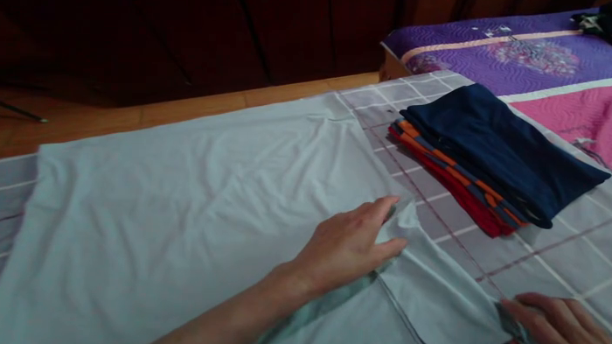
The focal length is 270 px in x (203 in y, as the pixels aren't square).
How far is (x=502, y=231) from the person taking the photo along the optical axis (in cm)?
30.5

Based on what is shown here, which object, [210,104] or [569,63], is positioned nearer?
[569,63]

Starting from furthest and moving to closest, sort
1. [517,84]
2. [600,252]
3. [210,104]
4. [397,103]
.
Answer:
[210,104], [517,84], [397,103], [600,252]

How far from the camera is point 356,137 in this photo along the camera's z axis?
1.387ft

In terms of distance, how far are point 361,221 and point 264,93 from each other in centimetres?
152.5

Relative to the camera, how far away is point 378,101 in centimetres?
46.9

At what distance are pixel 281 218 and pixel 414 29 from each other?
1087 mm

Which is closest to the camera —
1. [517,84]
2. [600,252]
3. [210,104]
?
[600,252]

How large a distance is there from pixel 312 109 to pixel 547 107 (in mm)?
717

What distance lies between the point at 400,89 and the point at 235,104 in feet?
4.164

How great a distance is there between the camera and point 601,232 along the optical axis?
285 mm

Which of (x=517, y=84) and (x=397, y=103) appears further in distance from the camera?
(x=517, y=84)

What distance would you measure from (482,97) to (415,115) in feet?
0.414

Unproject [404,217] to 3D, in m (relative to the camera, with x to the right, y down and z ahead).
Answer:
(0.117, 0.074, 0.325)

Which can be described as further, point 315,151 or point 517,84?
point 517,84

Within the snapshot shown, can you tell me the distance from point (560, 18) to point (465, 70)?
2.658 ft

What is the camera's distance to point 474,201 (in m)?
0.317

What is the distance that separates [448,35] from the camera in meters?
0.874

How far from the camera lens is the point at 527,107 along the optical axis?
0.641 metres

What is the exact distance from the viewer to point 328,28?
1264 mm

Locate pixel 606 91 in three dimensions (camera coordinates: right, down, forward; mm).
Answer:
(963, -331, 633)

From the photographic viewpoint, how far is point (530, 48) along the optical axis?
0.785 m

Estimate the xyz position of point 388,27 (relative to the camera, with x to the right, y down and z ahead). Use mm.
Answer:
(418, -1015, 1264)
